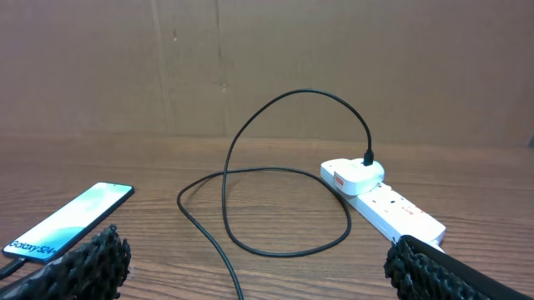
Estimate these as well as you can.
side shift to align with the phone at (42, 245)	27.9 centimeters left
jaw tips to the phone at (42, 245) forward along the tool axis	18.0 centimeters
